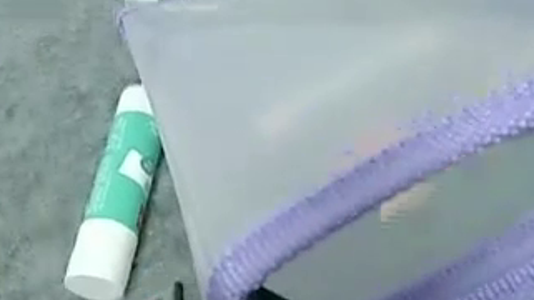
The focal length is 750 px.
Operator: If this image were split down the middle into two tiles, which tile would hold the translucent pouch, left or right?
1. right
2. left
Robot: 1
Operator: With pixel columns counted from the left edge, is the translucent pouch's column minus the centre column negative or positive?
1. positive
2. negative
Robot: 1
